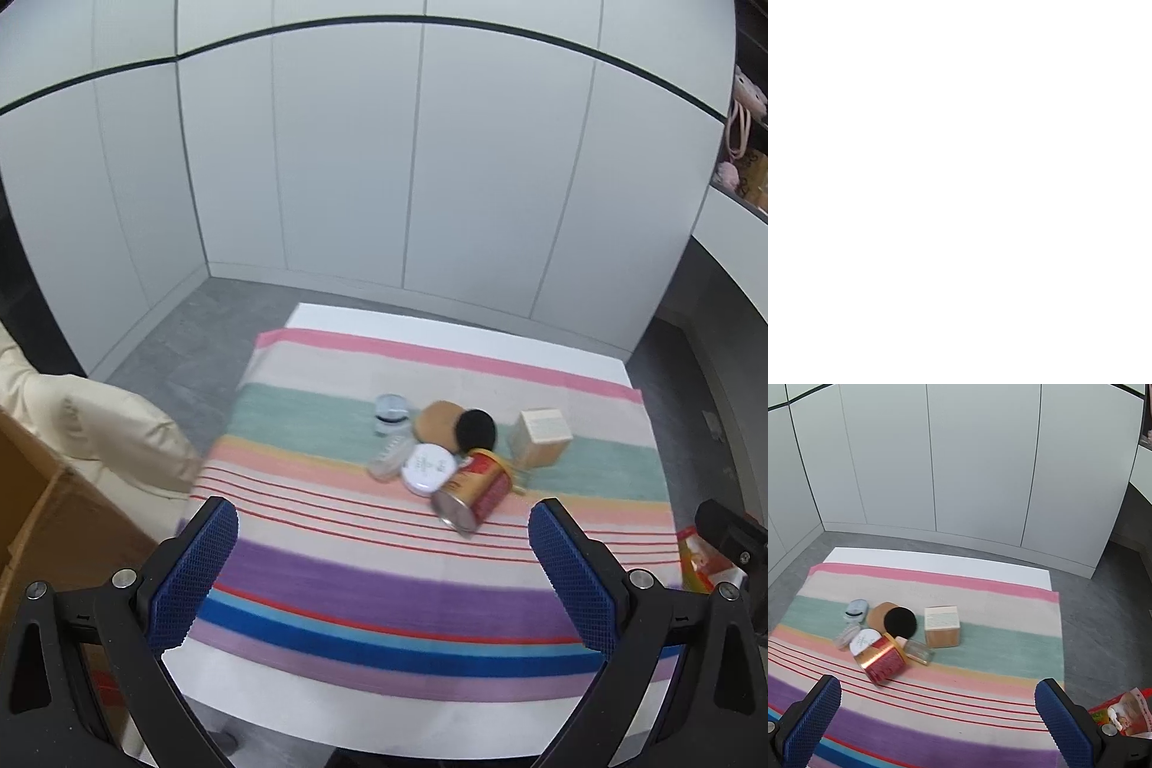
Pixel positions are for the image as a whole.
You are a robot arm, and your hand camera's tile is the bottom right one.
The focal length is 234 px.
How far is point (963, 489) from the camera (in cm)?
100.5
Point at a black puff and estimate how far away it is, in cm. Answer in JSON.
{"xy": [901, 621], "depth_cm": 38.2}
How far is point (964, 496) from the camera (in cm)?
103.5
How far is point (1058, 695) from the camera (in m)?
0.085
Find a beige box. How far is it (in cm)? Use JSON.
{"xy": [942, 625], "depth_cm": 33.9}
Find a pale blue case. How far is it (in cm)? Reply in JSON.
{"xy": [856, 610], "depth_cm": 41.3}
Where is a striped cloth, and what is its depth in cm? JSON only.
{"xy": [935, 737], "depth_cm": 28.4}
